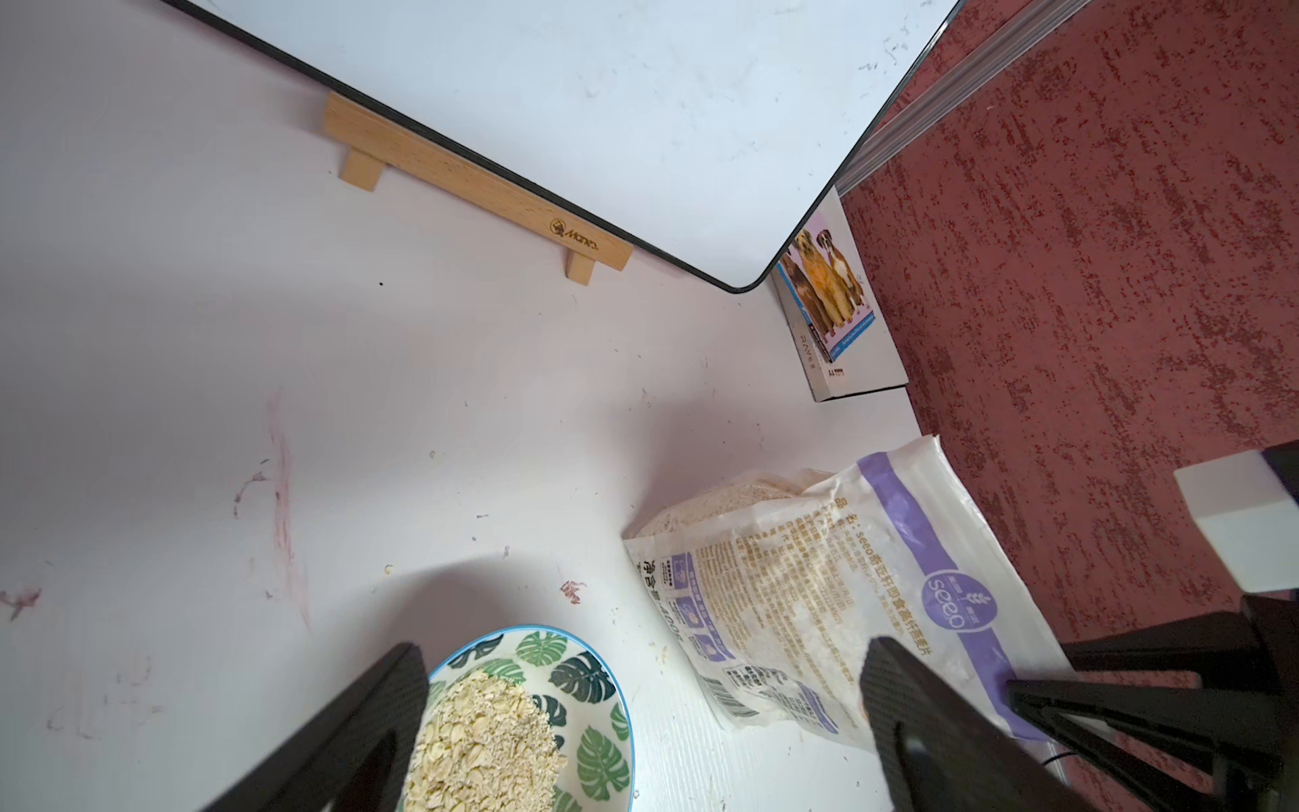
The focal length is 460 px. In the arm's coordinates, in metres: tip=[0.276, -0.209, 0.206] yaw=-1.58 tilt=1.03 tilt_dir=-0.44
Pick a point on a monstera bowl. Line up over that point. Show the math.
Monstera bowl: at (538, 658)
Where the gripper would land: (461, 641)
Error right in the image ~ 0.044 m
Error up in the image ~ -0.009 m
Image right, in the arm's axes = (cos(yaw), sin(yaw)) = (cos(-1.58), sin(-1.58)) = (-0.009, -1.000)
Image up, in the arm's axes = (-sin(yaw), cos(yaw)) = (1.000, -0.009)
Move = error right * image right + error up * image up = 0.044 * (-0.009, -1.000) + (-0.009) * (1.000, -0.009) = (-0.009, -0.044) m
Goal = tip + move = (0.276, -0.209) + (-0.009, -0.044) = (0.267, -0.253) m
Distance to move = sqrt((-0.009)**2 + (-0.044)**2) = 0.045 m
Already lined up (within 0.02 m)? 0.045 >= 0.02, so no
